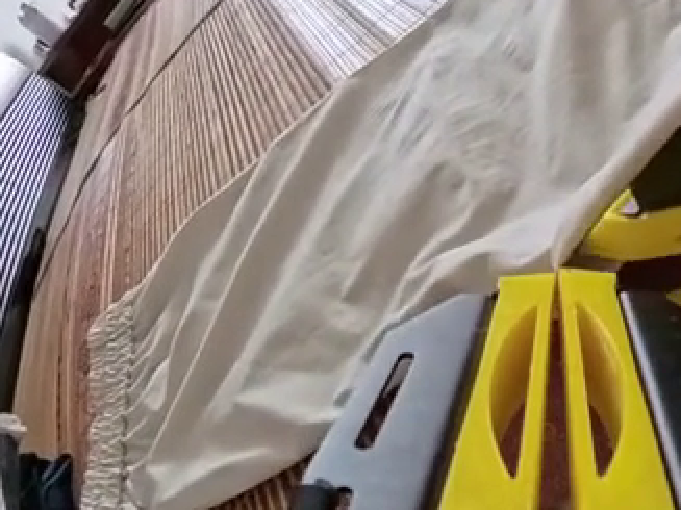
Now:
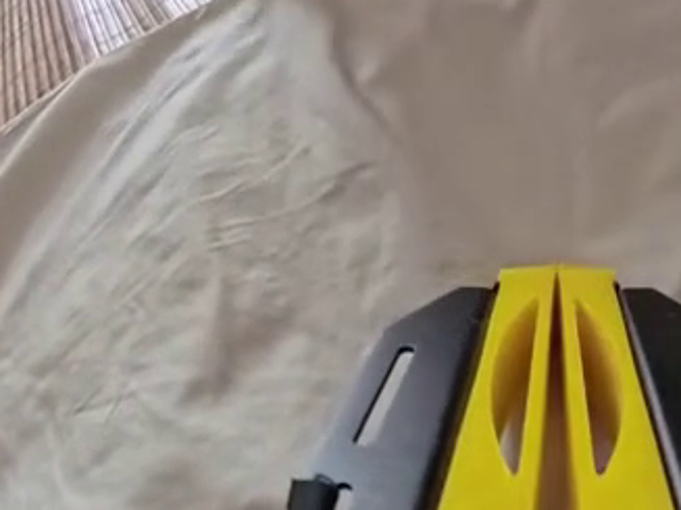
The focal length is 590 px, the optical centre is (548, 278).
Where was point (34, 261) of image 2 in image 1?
[330, 204]
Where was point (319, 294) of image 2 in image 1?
[539, 187]
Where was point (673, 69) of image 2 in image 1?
out of view
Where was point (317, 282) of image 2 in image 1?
[537, 179]
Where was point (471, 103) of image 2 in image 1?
[630, 49]
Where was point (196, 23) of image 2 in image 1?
[424, 27]
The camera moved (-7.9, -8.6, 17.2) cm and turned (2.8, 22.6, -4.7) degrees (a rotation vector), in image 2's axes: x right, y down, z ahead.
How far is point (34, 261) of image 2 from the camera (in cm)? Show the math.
Same point in image 1: (330, 204)
Lens distortion: too large to triangulate
Depth ≈ 42.8 cm
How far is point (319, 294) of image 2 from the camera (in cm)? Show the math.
Same point in image 1: (539, 187)
Lens distortion: too large to triangulate
Depth ≈ 38.3 cm
